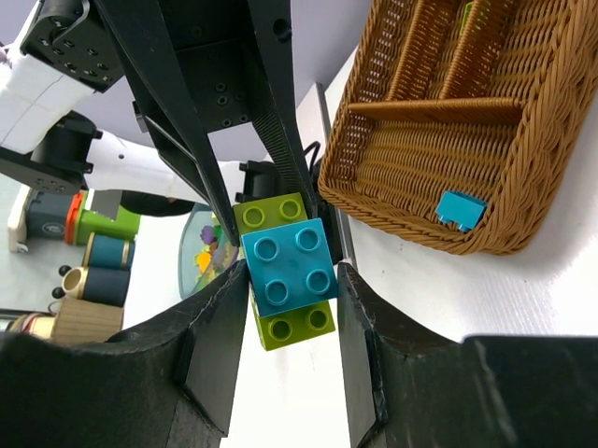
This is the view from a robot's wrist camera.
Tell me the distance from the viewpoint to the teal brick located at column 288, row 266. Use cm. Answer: 13.6 centimetres.
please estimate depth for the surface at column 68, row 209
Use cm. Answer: 208.0 centimetres.
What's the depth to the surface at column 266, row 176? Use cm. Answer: 51.5 centimetres.
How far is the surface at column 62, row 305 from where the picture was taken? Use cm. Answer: 182.7 centimetres.
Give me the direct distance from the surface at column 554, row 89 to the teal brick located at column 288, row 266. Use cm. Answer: 23.2 centimetres.
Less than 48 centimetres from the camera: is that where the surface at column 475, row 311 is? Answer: Yes.
